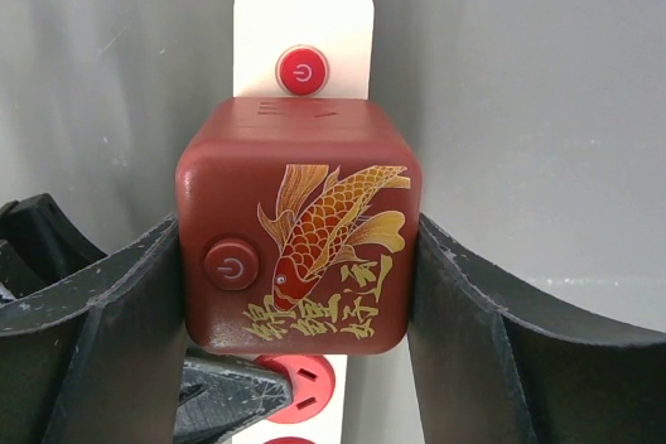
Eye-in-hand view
Determine the physical width of the dark red cube-shaped plug.

about 55 millimeters

From the camera, how far is the dark red cube-shaped plug?

about 112 millimeters

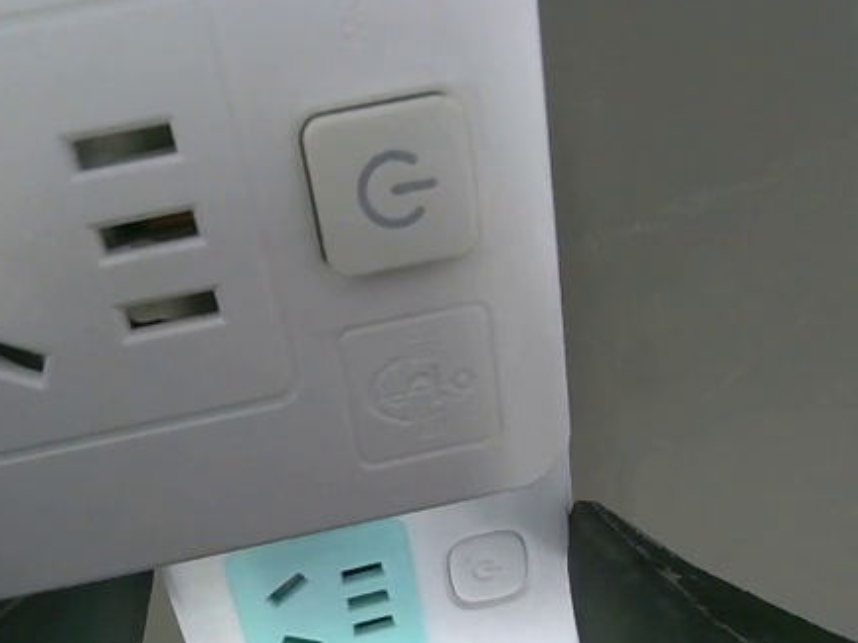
Determine the physical width of the button at (390, 165).

about 16 millimeters

From the camera, how far is the big white adapter at (157, 226)?

about 79 millimeters

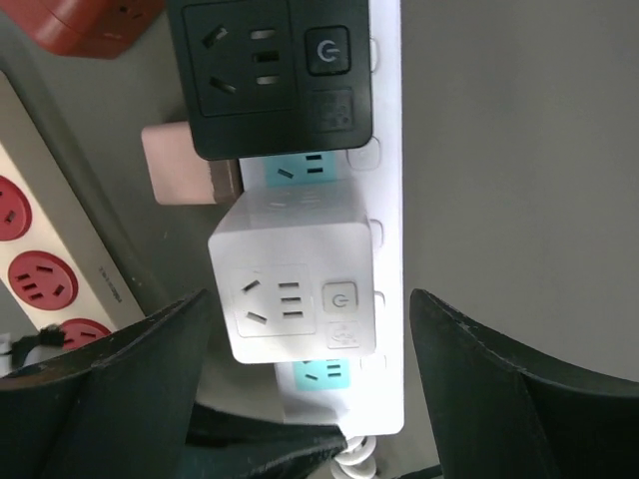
Determine the physical width of the big white adapter at (292, 246).

about 59 millimeters

From the camera, how far is the black cube adapter at (276, 70)?

about 116 millimeters

